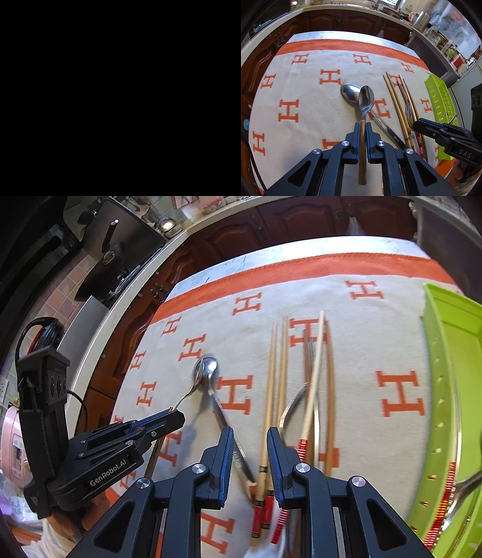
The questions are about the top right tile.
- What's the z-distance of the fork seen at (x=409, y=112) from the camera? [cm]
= 18.8
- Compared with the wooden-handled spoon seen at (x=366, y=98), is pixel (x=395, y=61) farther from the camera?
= Yes
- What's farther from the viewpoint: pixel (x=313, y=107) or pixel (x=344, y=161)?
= pixel (x=313, y=107)
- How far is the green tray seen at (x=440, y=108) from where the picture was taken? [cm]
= 20.4
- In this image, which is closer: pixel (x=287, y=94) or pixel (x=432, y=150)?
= pixel (x=287, y=94)
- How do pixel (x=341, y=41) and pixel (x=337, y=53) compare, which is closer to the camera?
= pixel (x=337, y=53)
